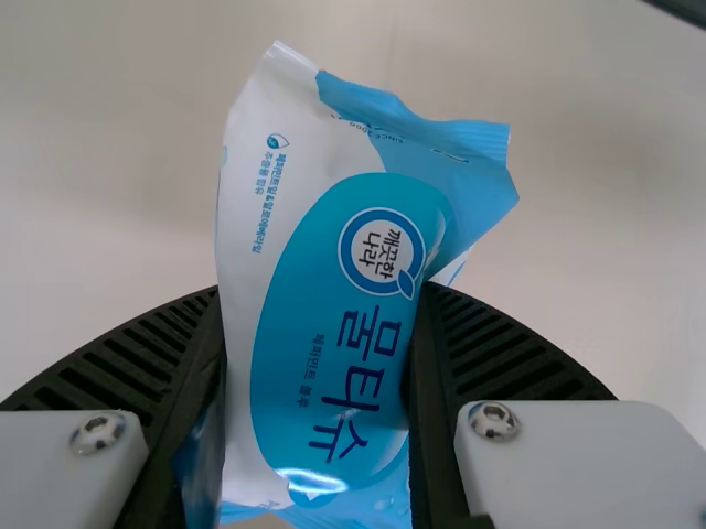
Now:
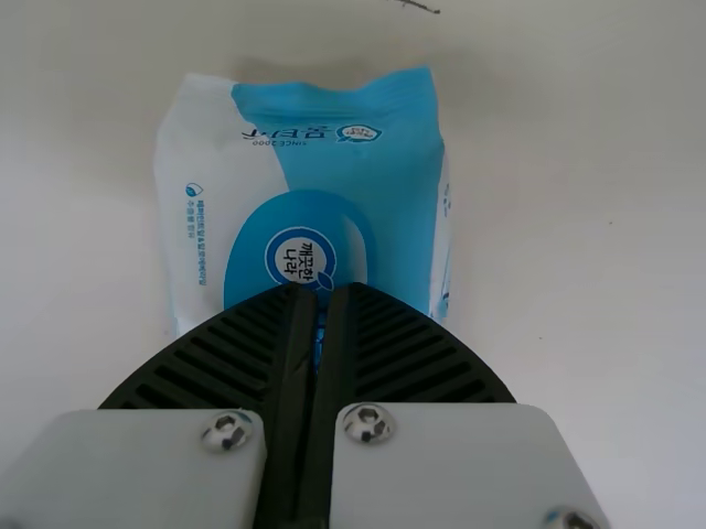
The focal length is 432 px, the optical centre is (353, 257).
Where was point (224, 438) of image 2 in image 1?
on the gripper
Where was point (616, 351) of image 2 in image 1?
hidden
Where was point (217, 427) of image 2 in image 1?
on the gripper
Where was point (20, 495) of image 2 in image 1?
on the gripper
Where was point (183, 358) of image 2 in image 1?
on the gripper
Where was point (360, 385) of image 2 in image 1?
on the gripper
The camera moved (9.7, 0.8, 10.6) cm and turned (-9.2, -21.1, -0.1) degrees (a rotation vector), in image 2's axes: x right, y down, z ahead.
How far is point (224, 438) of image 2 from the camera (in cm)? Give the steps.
In image 1: it moves with the camera, so can't triangulate
Depth by eye ≈ 6.3 cm
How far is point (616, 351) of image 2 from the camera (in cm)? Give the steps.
In image 1: hidden, so can't triangulate
Depth by eye ≈ 16.6 cm
